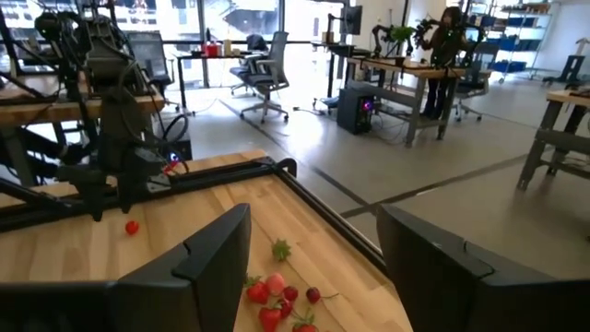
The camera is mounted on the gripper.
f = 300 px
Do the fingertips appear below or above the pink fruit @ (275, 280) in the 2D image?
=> Above
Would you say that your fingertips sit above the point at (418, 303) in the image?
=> Yes
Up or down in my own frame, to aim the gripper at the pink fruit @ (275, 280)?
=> down
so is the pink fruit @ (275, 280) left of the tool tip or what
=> Yes
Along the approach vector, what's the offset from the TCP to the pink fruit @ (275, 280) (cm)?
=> 28
